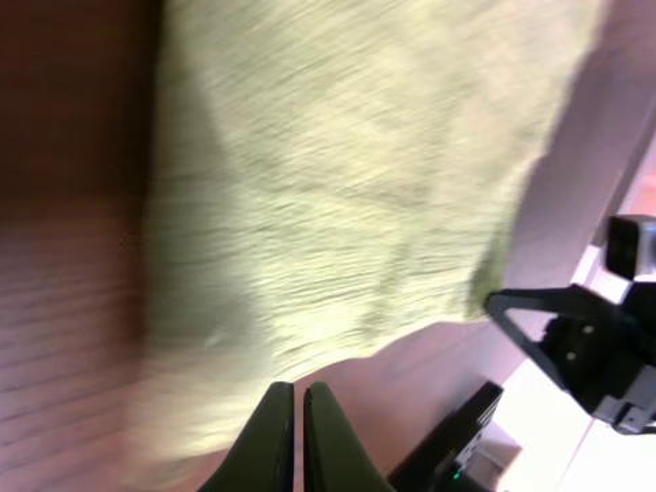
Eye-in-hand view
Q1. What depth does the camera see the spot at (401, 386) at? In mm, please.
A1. The spot at (401, 386) sits about 323 mm away.

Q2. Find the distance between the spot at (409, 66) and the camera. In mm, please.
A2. 169 mm.

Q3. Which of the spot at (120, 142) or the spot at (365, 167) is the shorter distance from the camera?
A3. The spot at (120, 142) is the nearer one.

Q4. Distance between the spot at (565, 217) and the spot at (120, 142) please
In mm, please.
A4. roughly 574 mm

